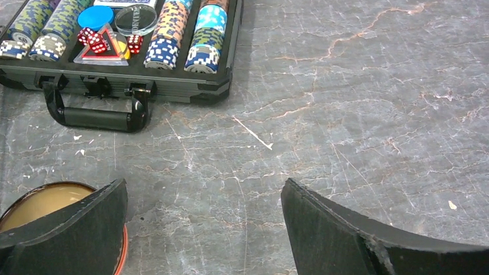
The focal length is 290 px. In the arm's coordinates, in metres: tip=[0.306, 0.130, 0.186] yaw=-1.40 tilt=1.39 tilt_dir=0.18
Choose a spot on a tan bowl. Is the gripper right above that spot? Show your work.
Tan bowl: pixel (48, 198)
Going straight down, the gripper lands at: (218, 246)
Error right in the image ~ -0.155 m
Error up in the image ~ 0.031 m
Image right, in the arm's axes = (cos(yaw), sin(yaw)) = (cos(-1.40), sin(-1.40)) = (0.170, -0.985)
Image up, in the arm's axes = (-sin(yaw), cos(yaw)) = (0.985, 0.170)
Move = error right * image right + error up * image up = -0.155 * (0.170, -0.985) + 0.031 * (0.985, 0.170) = (0.004, 0.158) m
New position = tip + move = (0.306, 0.130) + (0.004, 0.158) = (0.310, 0.288) m
Length of the move = sqrt(0.004**2 + 0.158**2) = 0.158 m
Lined up (within 0.02 m)? 0.158 >= 0.02, so no
